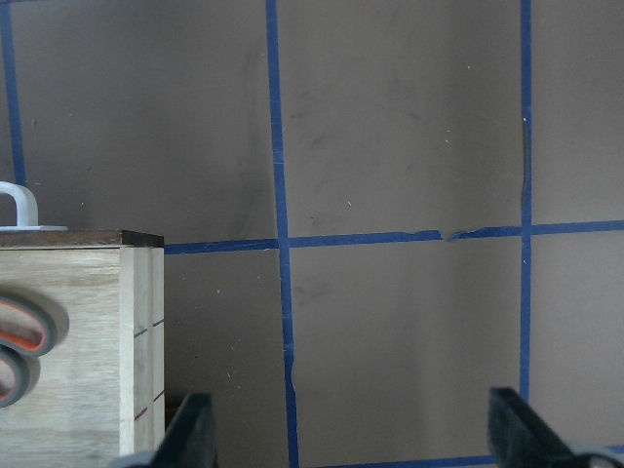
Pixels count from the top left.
The separation between the fingertips and the scissors at (26,329) measures 27.5cm.
